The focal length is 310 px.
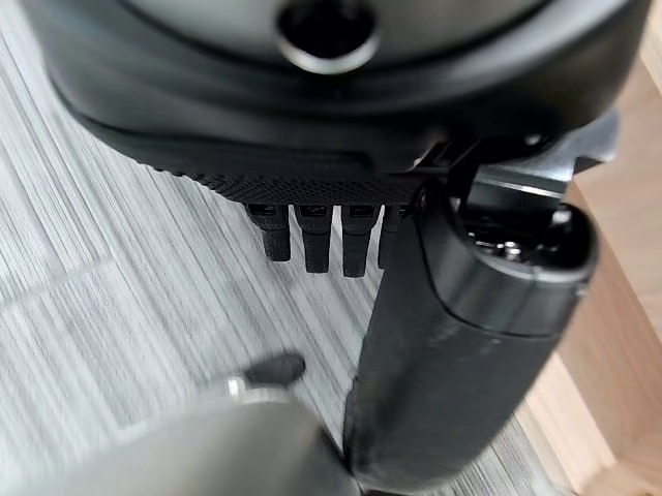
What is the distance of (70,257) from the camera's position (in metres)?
0.486

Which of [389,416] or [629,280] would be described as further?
[629,280]

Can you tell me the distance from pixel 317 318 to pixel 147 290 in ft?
0.902

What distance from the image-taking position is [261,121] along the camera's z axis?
0.171ft

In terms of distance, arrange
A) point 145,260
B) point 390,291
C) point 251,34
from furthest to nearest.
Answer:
point 145,260, point 390,291, point 251,34

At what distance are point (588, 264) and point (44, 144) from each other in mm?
702

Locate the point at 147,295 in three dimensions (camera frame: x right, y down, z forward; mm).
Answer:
(-316, 56, 501)

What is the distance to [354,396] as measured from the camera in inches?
3.46

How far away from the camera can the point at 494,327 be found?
5.3 cm

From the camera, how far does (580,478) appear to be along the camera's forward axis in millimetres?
492

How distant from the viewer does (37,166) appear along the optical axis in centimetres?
48.7

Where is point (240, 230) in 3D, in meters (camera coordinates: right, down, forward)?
(-0.178, -0.049, 0.531)

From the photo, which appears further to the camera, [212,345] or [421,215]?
[212,345]

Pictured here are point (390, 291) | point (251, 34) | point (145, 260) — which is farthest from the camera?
point (145, 260)

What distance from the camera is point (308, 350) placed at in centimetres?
53.4

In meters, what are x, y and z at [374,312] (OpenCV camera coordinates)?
(0.007, 0.013, 0.075)

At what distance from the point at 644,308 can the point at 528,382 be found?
68.6 centimetres

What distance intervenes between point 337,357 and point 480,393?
50.0 centimetres

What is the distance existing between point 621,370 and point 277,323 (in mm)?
581

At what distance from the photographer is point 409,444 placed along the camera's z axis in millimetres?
77

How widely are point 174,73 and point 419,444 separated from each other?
0.291 feet

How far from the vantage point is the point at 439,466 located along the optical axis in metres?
0.078

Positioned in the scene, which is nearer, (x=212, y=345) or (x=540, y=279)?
(x=540, y=279)
